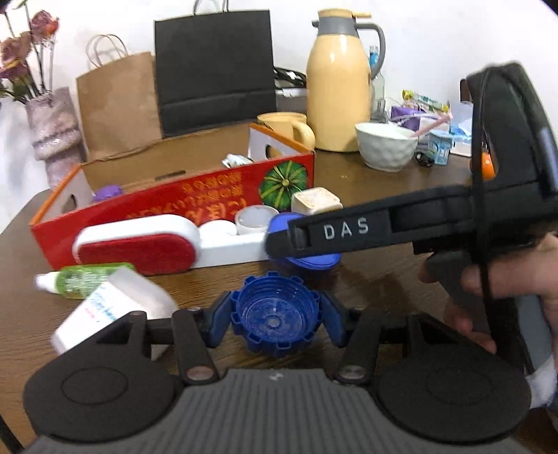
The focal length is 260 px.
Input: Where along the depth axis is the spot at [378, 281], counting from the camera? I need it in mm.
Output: 213 millimeters
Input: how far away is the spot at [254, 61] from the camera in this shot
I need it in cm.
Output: 46.9 centimeters
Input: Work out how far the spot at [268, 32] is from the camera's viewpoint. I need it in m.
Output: 0.440 meters
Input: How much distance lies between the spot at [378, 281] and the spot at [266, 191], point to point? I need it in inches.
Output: 5.8 inches
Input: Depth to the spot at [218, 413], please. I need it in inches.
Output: 1.8 inches
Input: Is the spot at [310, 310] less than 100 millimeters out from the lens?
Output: No
